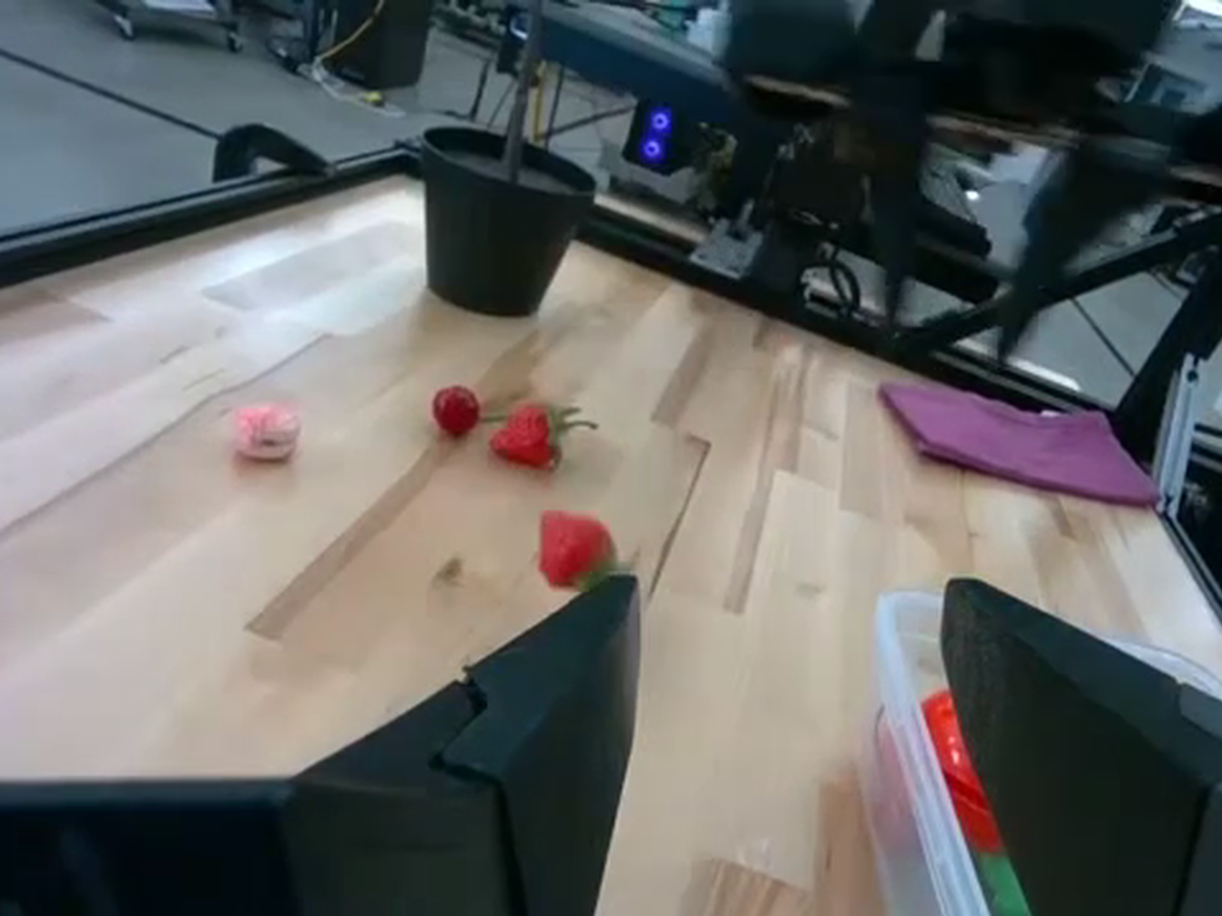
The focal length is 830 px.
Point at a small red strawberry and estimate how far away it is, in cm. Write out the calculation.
Location: (577, 547)
Edges: (542, 548), (613, 553)
Apparent size = √((613 - 542)² + (553 - 548)²) = 71 px
Physical size ≈ 3.3 cm
Depth = focal length · physical size / apparent size = 830 · 3.3 / 71 = 38.6 cm
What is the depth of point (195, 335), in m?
0.429
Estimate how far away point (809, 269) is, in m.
0.789
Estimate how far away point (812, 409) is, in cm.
62.7
